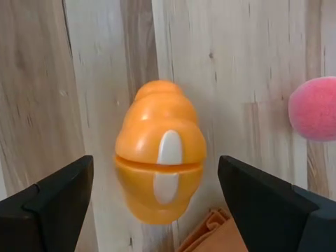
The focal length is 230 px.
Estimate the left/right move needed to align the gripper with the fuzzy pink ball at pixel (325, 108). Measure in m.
0.082 m to the right

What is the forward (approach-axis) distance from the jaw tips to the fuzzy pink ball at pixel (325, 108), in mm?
12 mm

